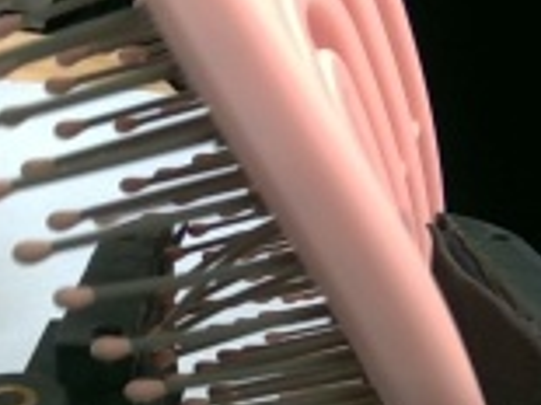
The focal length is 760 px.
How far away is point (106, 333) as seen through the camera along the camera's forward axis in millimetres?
81

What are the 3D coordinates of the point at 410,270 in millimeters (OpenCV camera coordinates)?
(12, 6, 65)

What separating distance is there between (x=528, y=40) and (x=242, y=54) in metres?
1.011

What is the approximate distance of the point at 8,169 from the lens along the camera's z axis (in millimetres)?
393

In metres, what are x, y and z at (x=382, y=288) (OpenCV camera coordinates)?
(0.009, 0.007, 0.064)

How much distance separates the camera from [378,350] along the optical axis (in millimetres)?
66

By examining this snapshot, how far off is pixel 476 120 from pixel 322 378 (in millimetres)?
1002

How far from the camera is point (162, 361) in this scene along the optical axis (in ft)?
0.268

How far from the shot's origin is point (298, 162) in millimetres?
61

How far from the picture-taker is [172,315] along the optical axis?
0.278 ft

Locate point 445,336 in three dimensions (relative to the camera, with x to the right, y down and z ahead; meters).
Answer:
(0.015, 0.012, 0.067)

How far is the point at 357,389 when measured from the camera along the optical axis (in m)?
0.081

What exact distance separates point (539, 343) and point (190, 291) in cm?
3.7

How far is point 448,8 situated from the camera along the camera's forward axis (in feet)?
3.447

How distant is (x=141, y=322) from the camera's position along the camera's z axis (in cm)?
8.3
